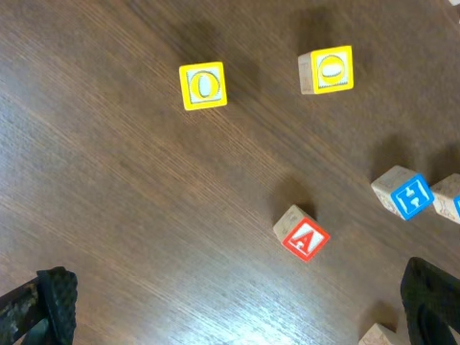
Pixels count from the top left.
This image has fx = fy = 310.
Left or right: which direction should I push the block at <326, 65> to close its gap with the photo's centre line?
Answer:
left
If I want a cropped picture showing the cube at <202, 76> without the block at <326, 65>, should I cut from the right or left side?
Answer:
right
